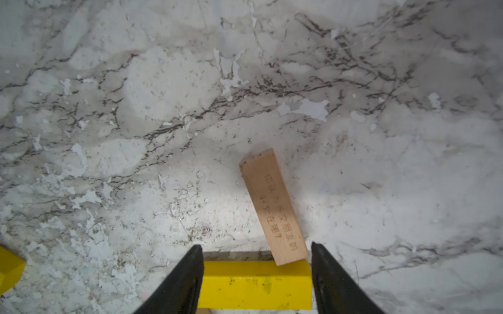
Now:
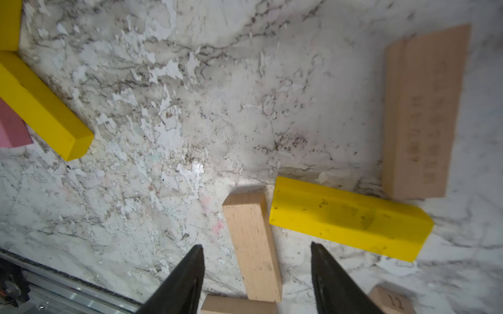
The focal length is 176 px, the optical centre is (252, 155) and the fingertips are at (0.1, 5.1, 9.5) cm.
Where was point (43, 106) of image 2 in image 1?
out of view
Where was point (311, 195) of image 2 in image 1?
[221, 277]
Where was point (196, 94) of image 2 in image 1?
[115, 211]
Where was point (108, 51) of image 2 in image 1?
[31, 191]
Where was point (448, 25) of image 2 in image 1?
[269, 146]
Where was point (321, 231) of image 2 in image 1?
[238, 303]
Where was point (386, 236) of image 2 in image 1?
[285, 295]
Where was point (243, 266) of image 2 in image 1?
out of view
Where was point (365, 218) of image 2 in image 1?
[265, 284]
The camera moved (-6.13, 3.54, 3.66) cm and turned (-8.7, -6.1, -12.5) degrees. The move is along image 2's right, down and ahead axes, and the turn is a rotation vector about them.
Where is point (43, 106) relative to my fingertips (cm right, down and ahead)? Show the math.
In image 1: out of view, so can't triangulate
Estimated depth ≈ 13.8 cm
Right of the camera ≈ -16.4 cm
Down from the camera ≈ -3.6 cm
From the fingertips = (right, down, depth) − fingertips = (-16.4, -3.6, 13.8) − (0.1, 5.1, 9.5) = (-16.5, -8.7, 4.3) cm
Is that point where the fingertips would close? no
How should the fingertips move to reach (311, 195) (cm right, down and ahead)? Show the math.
In image 1: (221, 277)
Lens distortion: small
With the camera's turn undone = (221, 277) rotated by (8.7, 6.1, 12.5) degrees = (221, 233)
Shift in x = 221 − 311 = -90 px
Pixels from centre = 221 − 252 = -31 px
Depth = (focal length × move right − pixels from centre × move ahead) / shift = (176 × (-6.13) − (-31) × 3.66) / (-90) = (-1078.88 − (-113.46)) / (-90) = -965.42 / (-90) = 10.7 cm
Right of the camera = (x − centre x) × depth / focal length = (311 − 252) × 10.7 / 176 = 3.6 cm
Down from the camera = (y − centre y) × depth / focal length = (195 − 155) × 10.7 / 176 = 2.4 cm
From the fingertips = (right, down, depth) − fingertips = (3.6, 2.4, 10.7) − (0.1, 5.1, 9.5) = (3.5, -2.7, 1.2) cm
Is that point where the fingertips would close? no
